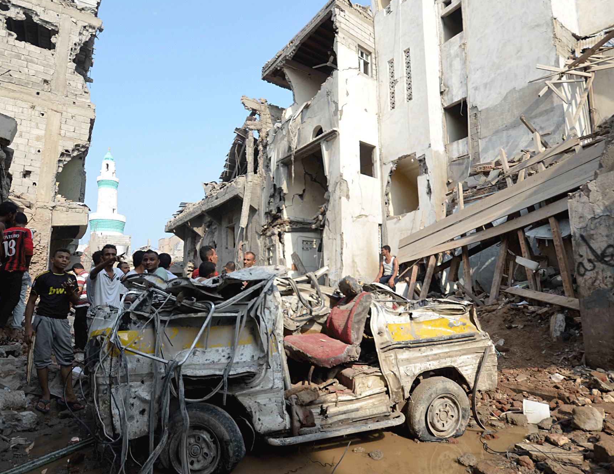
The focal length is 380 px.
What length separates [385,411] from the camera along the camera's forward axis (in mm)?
4006

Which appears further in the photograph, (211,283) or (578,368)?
(578,368)

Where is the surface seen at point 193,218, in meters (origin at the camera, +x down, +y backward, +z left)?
(-1.10, -22.76, 6.81)

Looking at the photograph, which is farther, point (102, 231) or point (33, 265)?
point (102, 231)

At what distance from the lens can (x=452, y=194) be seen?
38.4ft

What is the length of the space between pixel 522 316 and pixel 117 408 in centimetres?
717

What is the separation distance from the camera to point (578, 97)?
38.7 feet

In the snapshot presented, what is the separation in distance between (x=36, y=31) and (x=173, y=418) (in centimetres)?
2006

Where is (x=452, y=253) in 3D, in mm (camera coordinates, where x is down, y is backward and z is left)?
(417, -9930, -3752)

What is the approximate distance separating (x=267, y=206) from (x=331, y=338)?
1315cm

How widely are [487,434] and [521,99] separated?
11.3 meters

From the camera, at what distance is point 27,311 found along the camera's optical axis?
4.63 meters

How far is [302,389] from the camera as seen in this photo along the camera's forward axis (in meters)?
3.88

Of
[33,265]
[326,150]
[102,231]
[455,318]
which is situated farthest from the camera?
[102,231]

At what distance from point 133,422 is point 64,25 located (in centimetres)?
1804

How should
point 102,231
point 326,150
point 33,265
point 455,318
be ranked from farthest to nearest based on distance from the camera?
point 102,231 → point 326,150 → point 33,265 → point 455,318

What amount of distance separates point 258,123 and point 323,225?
699 centimetres

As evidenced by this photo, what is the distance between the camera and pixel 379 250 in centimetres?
1521

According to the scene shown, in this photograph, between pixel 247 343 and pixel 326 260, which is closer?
pixel 247 343

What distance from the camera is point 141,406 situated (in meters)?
3.30

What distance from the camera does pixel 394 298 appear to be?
5.08 meters

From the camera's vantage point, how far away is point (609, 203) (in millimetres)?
5578

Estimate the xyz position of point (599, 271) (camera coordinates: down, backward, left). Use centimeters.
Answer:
(50, -559, -420)
